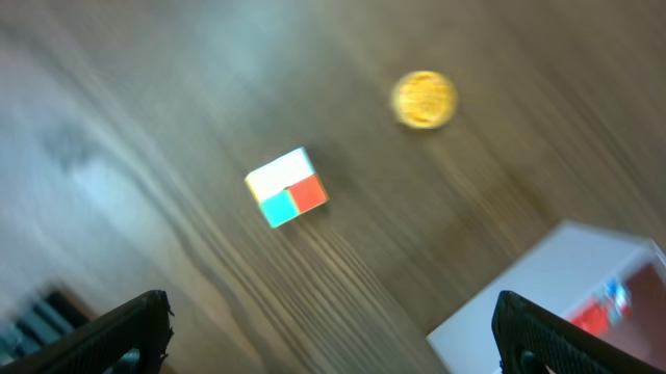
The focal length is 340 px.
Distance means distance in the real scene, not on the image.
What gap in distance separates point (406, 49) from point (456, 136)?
0.323 ft

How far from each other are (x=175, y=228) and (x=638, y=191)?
479 mm

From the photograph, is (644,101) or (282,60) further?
(644,101)

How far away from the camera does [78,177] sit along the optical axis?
310 millimetres

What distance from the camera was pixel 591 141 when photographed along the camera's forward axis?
34.8 centimetres

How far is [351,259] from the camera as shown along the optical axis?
33.7 cm

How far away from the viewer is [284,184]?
276 millimetres

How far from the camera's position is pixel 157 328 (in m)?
0.09

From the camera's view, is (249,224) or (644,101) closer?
(249,224)

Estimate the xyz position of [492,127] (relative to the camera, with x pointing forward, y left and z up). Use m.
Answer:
(0.338, -0.160, 0.061)

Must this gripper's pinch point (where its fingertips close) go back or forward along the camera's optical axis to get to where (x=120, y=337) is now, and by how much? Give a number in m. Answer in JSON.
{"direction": "back", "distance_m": 0.022}

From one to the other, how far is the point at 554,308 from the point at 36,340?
1.517ft

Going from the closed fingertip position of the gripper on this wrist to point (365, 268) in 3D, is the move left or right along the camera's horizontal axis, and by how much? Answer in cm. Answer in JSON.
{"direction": "right", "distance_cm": 3.3}

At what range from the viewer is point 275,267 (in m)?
0.33

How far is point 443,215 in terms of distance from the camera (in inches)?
13.43

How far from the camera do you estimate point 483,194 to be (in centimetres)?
34.3

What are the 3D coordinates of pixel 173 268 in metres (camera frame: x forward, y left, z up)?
(0.324, 0.154, -0.078)

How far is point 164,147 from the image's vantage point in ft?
1.03

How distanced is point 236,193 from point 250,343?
151 millimetres

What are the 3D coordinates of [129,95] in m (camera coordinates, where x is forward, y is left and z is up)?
(0.307, 0.187, 0.086)

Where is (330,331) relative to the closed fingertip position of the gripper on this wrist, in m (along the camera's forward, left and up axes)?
(0.247, 0.002, -0.112)

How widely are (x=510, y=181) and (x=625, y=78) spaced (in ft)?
0.53

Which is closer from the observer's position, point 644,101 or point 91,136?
point 91,136

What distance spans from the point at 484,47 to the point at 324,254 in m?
0.26

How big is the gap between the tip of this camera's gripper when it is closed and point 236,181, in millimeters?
248
